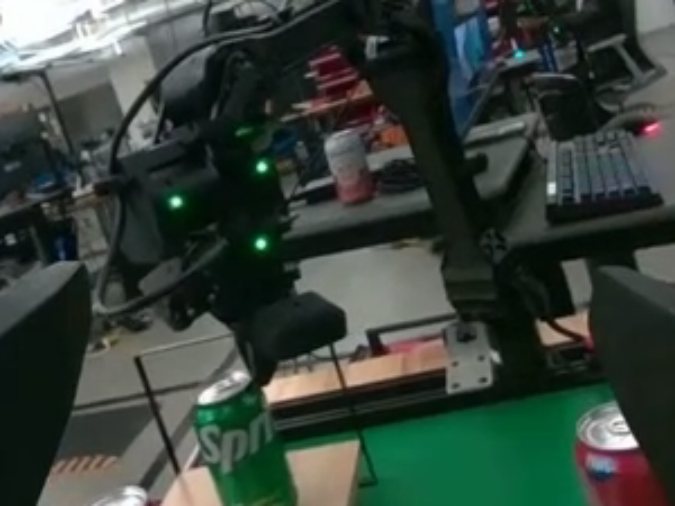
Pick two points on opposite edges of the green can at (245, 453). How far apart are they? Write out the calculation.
Real span ≈ 6.1 cm
Edge pixels: (210, 468), (279, 440)
Apparent span = √((279 - 210)² + (468 - 440)²) = 74 px
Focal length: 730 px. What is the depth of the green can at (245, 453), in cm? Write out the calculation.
Distance from the camera = focal length × real span / apparent span = 730 × 6.1 / 74 = 60.2 cm
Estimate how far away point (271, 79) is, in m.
0.541
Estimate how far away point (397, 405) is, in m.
0.813
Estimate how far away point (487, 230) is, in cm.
76.3
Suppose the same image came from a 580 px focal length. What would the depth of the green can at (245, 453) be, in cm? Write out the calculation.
Distance from the camera = focal length × real span / apparent span = 580 × 6.1 / 74 = 47.8 cm
